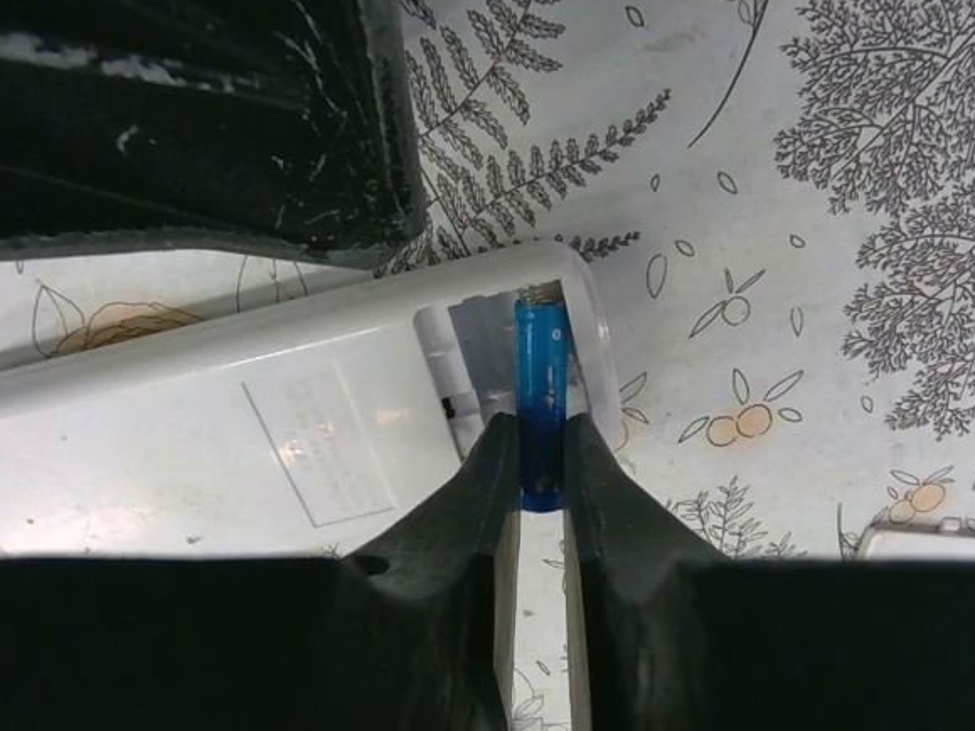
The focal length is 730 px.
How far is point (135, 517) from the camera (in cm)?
14.7
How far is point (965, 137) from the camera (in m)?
0.15
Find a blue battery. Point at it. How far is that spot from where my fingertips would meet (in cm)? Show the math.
Where the fingertips would meet: at (541, 425), depth ≈ 14.9 cm
Blue battery: at (541, 319), depth ≈ 13.2 cm
Ahead = object depth - fingertip depth = 13.2 - 14.9 = -1.7 cm
Right of the fingertips ≈ 0.0 cm
Down from the fingertips ≈ -2.1 cm
Total distance = sqrt(ahead^2 + right^2 + down^2) = sqrt((-1.7)^2 + 0.0^2 + (-2.1)^2) = 2.7 cm
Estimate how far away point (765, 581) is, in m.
0.03
